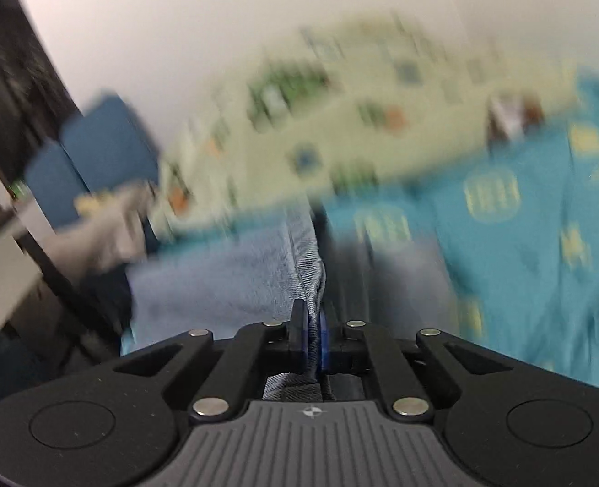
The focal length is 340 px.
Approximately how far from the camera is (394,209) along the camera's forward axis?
1.460 feet

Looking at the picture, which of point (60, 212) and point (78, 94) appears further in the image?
point (60, 212)

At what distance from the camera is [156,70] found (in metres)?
1.036

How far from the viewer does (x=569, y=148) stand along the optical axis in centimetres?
31.5

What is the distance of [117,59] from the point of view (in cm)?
100.7

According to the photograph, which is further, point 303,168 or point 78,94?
point 78,94

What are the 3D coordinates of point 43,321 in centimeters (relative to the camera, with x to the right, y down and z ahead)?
(-94.3, 29.9, 97.5)

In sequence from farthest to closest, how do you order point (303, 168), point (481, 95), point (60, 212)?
point (60, 212), point (303, 168), point (481, 95)

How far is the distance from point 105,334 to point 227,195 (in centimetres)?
56.1

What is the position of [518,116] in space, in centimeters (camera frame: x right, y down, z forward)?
(30.3, -17.3, 37.8)

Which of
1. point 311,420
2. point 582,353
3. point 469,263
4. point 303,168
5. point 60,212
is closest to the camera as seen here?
point 311,420

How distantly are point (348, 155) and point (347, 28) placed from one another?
1.883 ft

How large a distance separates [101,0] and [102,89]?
0.360m

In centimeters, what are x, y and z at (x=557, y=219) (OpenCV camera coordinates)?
(25.6, -2.1, 26.8)

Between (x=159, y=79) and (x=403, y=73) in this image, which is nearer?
(x=403, y=73)

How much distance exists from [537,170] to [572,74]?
415 millimetres

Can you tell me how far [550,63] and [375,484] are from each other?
608mm

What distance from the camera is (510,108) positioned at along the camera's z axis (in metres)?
0.385

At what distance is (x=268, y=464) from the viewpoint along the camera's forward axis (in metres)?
0.045

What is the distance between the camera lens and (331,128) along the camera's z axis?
1.798 ft

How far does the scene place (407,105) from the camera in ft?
1.665

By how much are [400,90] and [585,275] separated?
1.459ft

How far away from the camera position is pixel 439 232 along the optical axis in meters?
0.383
